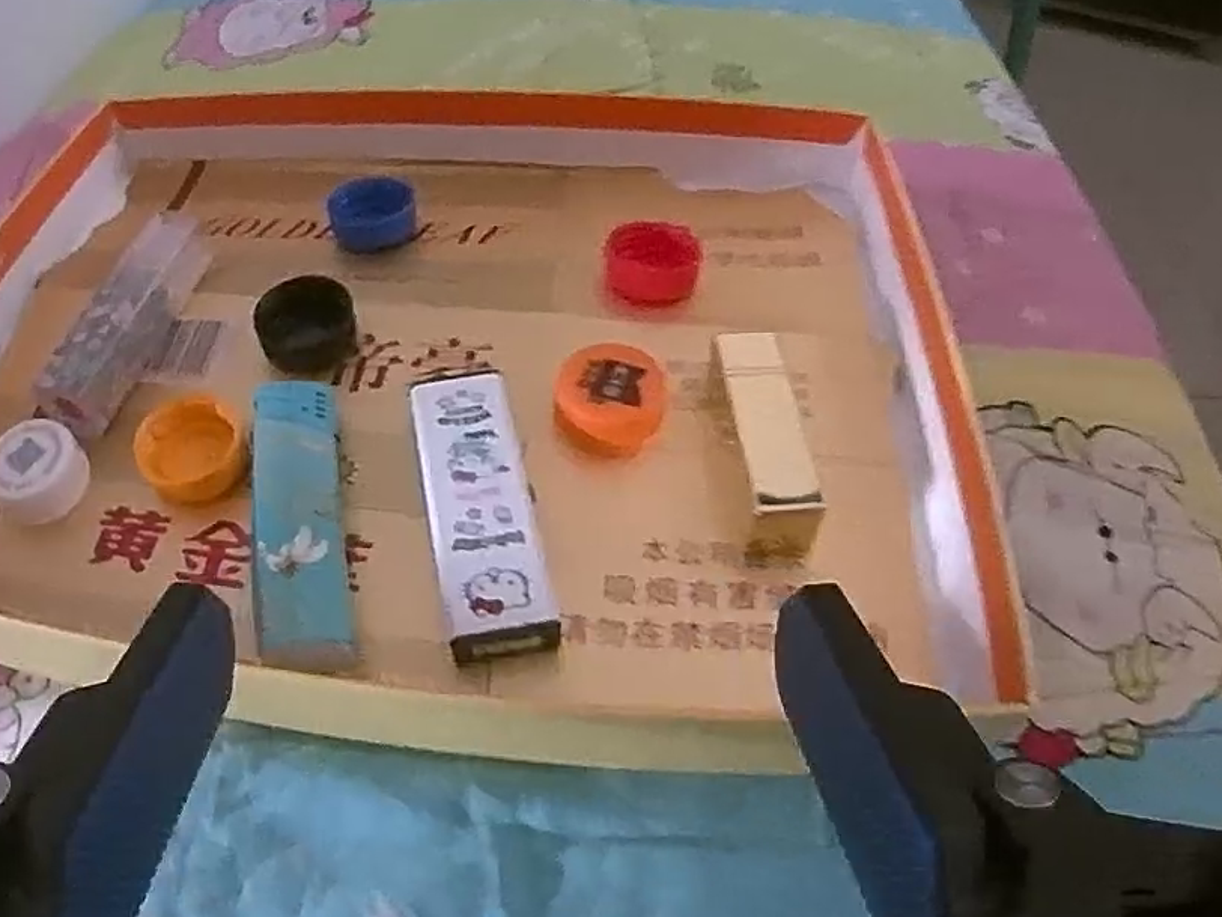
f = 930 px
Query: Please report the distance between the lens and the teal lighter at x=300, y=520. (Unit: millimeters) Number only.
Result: 218
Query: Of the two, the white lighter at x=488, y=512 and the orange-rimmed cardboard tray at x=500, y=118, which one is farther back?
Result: orange-rimmed cardboard tray
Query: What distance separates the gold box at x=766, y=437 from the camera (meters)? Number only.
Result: 0.223
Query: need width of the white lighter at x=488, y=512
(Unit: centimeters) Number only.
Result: 2.5
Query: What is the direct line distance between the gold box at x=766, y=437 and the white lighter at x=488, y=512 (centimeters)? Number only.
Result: 7.1
